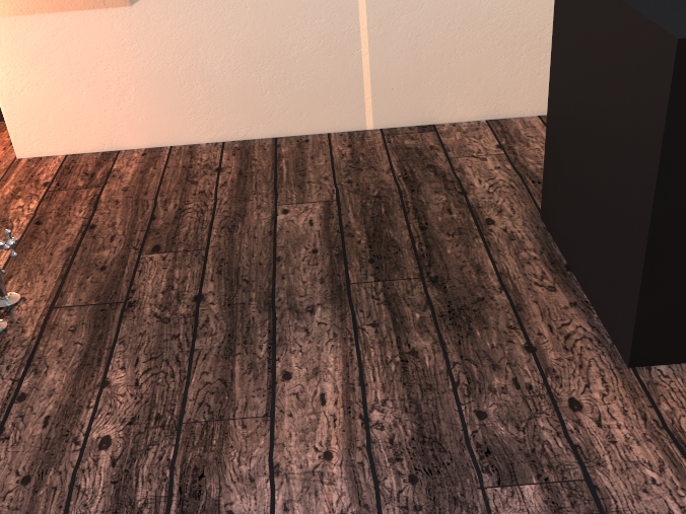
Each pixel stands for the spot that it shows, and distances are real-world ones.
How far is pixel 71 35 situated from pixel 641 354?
243cm

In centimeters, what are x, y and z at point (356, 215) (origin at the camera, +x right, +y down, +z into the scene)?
(4, -14, 297)

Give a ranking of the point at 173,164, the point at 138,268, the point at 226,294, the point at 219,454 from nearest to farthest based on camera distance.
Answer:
the point at 219,454
the point at 226,294
the point at 138,268
the point at 173,164

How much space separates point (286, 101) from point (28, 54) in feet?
3.26

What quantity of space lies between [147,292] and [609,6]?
4.72 ft

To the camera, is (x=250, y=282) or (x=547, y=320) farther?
(x=250, y=282)

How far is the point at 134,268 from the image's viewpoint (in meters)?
2.74

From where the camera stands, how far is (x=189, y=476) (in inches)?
73.9

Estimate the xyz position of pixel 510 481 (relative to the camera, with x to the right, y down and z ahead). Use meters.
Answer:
(0.34, 0.46, 1.81)

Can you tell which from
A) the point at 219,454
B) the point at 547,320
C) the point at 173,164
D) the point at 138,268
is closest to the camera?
the point at 219,454

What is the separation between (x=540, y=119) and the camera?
145 inches

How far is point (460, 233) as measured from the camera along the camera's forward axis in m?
2.80

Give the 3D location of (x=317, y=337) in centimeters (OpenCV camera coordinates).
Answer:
(-7, 21, 233)

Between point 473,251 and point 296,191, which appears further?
point 296,191

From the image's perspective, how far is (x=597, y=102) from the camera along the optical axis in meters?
2.20

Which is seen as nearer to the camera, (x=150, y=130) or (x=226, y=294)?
(x=226, y=294)

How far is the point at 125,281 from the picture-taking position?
8.75ft

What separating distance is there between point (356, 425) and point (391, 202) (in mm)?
1200

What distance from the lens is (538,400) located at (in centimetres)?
203

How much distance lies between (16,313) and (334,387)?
101 cm

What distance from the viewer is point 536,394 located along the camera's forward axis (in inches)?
80.6

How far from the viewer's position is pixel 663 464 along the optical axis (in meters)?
1.82

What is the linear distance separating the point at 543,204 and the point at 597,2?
785 mm
